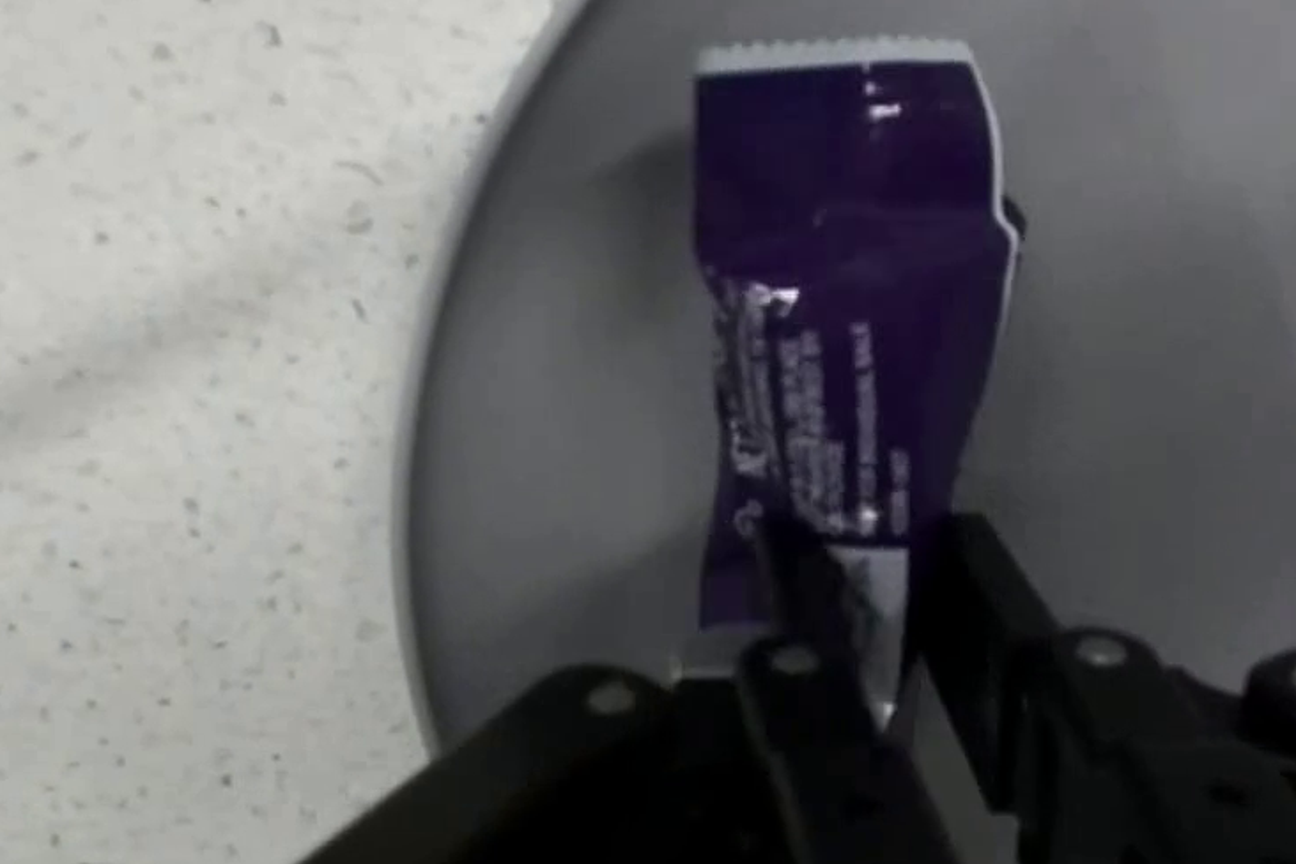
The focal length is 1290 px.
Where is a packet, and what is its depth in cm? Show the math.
Position in the image: (852, 250)
Endpoints: (716, 380), (987, 380)
Size in pixels = 987 - 716 = 271 px
Actual size ≈ 3.0 cm
Distance from the camera = focal length · actual size / size in pixels = 1290 · 3.0 / 271 = 14.3 cm
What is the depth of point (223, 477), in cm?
20.0
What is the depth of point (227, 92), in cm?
17.7
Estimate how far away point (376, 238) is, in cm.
18.3
